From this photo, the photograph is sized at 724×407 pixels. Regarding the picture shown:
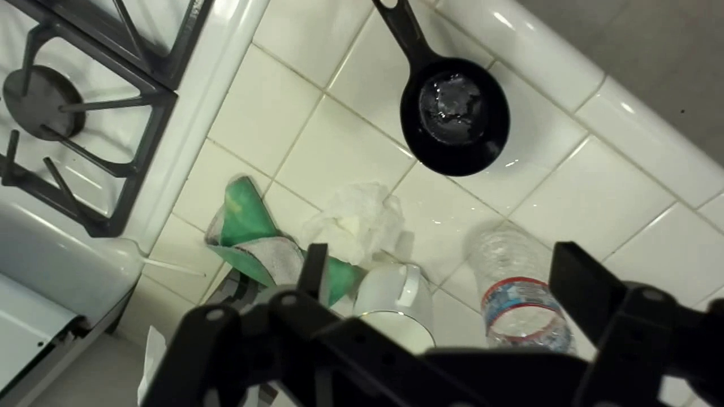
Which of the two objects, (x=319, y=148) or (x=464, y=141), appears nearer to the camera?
(x=464, y=141)

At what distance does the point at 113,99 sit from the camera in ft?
1.450

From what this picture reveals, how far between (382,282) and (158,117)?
0.953 ft

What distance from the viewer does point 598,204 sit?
410 mm

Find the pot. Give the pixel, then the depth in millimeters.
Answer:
[455,115], 378 millimeters

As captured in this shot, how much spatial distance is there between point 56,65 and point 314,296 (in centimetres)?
47.2

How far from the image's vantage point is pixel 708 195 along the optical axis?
38.9cm

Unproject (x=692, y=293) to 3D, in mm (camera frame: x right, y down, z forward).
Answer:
(344, 91, 437)

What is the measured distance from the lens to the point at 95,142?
47.1cm

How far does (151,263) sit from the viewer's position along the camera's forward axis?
1.743 ft

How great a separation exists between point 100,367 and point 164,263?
18.9 cm

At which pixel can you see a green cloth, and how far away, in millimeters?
(246,215), 463 millimeters

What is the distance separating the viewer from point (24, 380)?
44.0 centimetres

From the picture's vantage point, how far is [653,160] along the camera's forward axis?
38.3cm

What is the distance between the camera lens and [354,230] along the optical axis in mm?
444

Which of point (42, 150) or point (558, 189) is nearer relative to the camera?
point (558, 189)

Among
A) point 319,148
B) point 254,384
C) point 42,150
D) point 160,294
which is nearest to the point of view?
point 254,384

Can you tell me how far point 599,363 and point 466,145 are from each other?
0.317 meters

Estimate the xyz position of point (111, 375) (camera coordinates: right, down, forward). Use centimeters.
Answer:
(-35.0, 23.3, 57.2)
